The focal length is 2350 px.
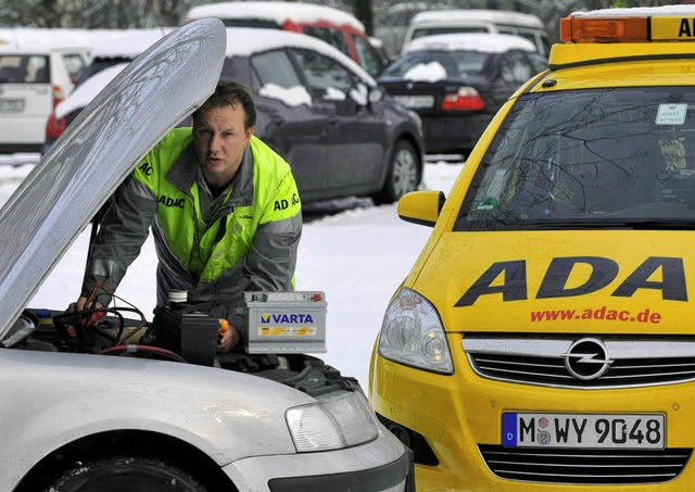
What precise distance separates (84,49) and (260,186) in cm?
2786

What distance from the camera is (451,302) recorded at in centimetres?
762

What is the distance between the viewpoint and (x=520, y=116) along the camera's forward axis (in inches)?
365

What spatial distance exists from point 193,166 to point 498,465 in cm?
141

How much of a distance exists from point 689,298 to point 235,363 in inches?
63.6

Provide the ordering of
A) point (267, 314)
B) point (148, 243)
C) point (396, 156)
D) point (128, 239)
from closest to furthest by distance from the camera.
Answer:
point (267, 314), point (128, 239), point (148, 243), point (396, 156)

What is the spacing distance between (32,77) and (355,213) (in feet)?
39.4

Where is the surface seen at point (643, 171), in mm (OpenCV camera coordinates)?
(1087, -275, 8619)

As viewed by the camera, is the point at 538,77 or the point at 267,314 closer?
the point at 267,314

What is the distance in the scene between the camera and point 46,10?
5602 centimetres

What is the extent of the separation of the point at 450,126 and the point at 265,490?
2161 centimetres

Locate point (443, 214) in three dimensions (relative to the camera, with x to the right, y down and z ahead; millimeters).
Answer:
(356, -117, 8689)

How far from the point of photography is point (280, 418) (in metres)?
5.76

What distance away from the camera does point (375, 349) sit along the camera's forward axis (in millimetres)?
8133

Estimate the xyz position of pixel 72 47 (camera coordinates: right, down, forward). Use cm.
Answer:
(-405, -292, 3452)

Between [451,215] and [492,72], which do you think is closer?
[451,215]

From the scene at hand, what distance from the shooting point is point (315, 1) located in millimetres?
72558

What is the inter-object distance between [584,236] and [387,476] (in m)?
2.27

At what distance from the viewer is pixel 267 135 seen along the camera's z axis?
60.1 ft

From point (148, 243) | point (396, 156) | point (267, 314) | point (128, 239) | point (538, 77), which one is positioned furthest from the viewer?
point (396, 156)

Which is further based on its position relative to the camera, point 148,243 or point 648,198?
point 148,243

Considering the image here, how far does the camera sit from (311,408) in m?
5.90

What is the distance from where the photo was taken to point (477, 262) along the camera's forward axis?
7.95 metres
